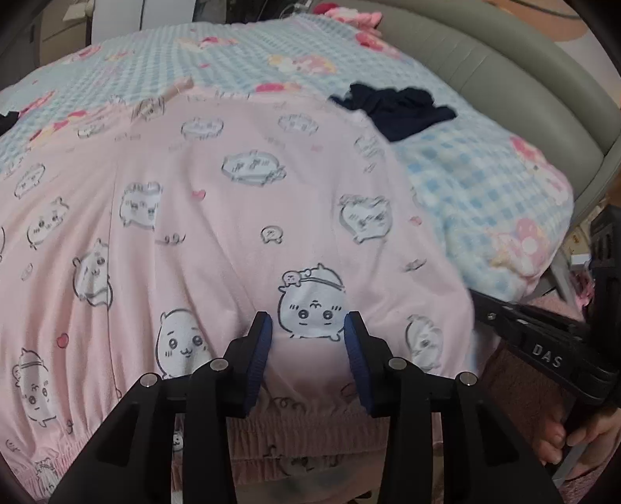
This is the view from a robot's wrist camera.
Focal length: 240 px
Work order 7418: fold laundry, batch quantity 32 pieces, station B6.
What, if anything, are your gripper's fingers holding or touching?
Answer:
Pink printed fabric
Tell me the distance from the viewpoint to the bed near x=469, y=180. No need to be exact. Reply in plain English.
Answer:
The estimated depth of the bed near x=469, y=180 from the camera is 9 inches.
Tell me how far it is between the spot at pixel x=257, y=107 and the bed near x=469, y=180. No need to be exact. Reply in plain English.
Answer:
Measured point to point, the spot at pixel x=257, y=107 and the bed near x=469, y=180 are 10 inches apart.
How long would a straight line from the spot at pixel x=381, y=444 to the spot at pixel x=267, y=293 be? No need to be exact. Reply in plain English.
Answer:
Going straight from the spot at pixel x=381, y=444 to the spot at pixel x=267, y=293 covers 4 inches.
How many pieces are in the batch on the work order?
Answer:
32 pieces
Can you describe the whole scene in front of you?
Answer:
A pale pink garment printed with cartoon characters is spread out in front of my black gripper, over a bed with blue-and-white checked bedding. A dark piece of fabric lies further back, and a padded grey-green headboard or bed edge curves along the right. A person's hand is visible at the lower right, near a black device.
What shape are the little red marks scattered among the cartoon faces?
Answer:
They are small hearts.
